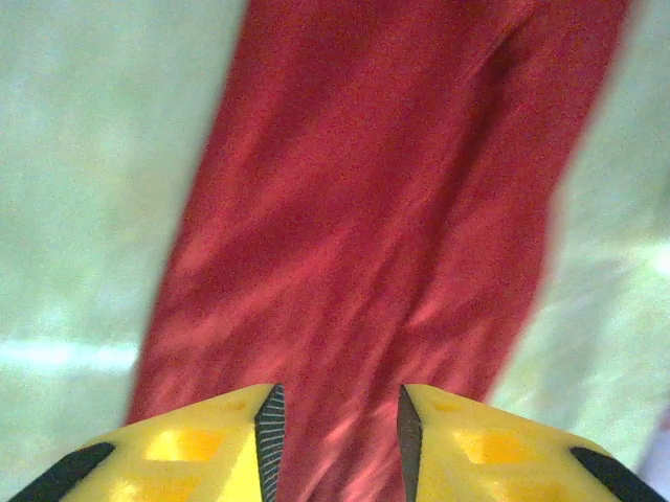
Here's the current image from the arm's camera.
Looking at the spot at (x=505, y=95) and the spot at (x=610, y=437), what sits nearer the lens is the spot at (x=505, y=95).
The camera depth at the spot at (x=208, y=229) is 18.2 cm.
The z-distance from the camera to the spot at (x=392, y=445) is 29.3 cm.
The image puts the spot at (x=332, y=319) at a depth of 22.9 cm.
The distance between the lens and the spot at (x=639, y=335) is 46.3 cm.
